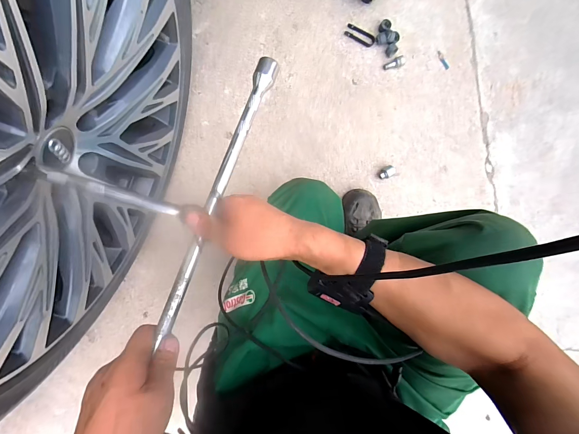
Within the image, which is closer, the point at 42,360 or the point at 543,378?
the point at 543,378

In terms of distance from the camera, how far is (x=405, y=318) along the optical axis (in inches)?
11.24

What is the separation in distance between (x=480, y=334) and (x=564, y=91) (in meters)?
0.892

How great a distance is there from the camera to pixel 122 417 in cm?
23.4

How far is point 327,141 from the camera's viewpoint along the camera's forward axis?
728 millimetres

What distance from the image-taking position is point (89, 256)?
444mm

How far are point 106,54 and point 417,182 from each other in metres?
0.698

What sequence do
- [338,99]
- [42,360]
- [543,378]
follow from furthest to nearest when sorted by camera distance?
[338,99] > [42,360] > [543,378]

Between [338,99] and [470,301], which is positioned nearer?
[470,301]

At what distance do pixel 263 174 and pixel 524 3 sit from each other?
801mm

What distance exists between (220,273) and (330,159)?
1.337 ft

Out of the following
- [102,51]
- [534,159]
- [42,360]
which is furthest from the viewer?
[534,159]

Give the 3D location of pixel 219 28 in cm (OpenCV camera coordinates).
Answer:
(-16.1, -43.4, 67.4)

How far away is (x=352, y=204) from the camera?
713mm

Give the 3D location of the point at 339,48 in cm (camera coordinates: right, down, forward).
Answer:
(12.2, -40.7, 70.8)

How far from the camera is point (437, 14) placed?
71.7cm

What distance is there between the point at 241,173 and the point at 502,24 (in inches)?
29.89

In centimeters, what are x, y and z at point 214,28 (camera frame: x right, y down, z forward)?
(-17.3, -43.3, 67.3)

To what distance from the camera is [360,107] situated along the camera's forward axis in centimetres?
73.0

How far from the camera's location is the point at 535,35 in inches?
30.22

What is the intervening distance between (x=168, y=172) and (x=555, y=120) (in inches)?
38.88

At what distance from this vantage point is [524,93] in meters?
0.776

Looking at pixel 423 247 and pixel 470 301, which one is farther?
pixel 423 247
